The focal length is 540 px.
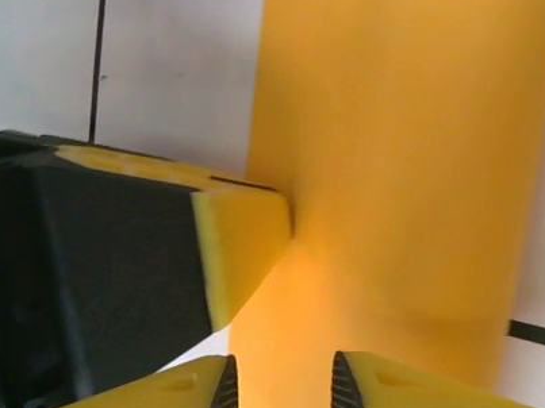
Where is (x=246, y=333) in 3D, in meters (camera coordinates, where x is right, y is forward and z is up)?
(-0.008, 0.168, -0.040)

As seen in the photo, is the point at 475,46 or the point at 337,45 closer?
the point at 475,46

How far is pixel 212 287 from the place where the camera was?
127mm

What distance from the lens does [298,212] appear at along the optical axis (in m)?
0.16

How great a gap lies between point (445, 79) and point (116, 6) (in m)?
0.13

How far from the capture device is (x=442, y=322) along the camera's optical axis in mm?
128

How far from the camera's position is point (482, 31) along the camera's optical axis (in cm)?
11.6

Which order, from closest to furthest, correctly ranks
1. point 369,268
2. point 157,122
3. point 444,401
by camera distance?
point 444,401
point 369,268
point 157,122

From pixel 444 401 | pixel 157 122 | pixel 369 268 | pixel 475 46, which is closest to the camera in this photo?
pixel 444 401

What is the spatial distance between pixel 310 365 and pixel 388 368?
7.6 centimetres

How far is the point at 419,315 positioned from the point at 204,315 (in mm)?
52

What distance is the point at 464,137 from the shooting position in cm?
12.1

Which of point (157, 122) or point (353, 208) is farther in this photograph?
point (157, 122)

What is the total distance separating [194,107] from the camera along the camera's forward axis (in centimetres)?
17.7

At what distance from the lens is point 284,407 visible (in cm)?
16.1

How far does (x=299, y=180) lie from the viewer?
0.15 meters

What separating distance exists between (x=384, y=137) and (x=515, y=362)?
6.1cm

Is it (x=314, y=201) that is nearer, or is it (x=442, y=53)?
(x=442, y=53)

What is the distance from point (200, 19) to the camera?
0.572 feet

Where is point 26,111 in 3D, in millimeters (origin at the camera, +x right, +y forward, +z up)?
(-108, 233, 41)

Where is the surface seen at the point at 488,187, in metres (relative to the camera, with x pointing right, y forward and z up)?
(0.049, 0.120, 0.004)

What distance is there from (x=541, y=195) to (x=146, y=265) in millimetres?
90
